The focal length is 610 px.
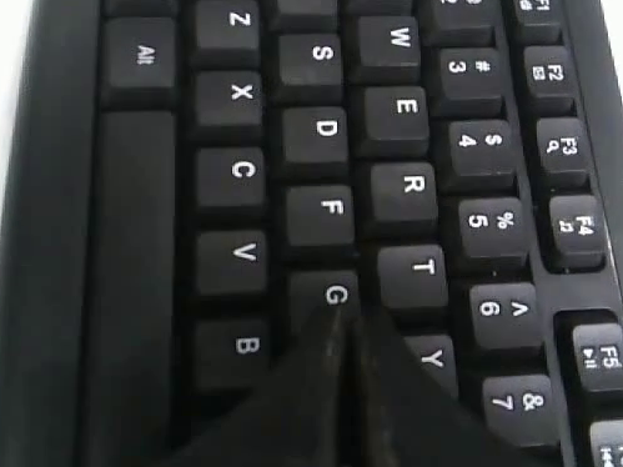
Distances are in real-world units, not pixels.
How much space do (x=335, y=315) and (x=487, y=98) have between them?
0.219 feet

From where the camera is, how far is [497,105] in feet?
0.468

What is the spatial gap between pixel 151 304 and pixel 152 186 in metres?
0.025

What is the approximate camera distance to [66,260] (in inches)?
5.18

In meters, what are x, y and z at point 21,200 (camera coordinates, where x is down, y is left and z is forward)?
(-0.007, 0.062, 0.137)

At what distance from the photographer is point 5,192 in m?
0.142

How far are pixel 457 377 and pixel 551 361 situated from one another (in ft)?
0.069

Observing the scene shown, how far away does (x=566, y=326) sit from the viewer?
0.429ft

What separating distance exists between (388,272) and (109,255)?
58 mm

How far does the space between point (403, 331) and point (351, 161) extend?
4.0cm

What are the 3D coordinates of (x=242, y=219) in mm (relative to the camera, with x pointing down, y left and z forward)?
(-3, 15, 134)

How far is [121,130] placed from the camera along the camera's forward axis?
13.7 centimetres

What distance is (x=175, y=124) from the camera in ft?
0.452

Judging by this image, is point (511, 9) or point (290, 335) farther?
point (511, 9)

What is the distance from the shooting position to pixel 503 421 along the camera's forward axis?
123 millimetres

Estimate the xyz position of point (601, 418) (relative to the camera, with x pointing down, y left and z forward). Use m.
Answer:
(0.038, -0.059, 0.125)

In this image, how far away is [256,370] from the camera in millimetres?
125

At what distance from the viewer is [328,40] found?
0.144 meters

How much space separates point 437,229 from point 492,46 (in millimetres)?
49

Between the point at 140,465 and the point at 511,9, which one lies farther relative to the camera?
the point at 511,9
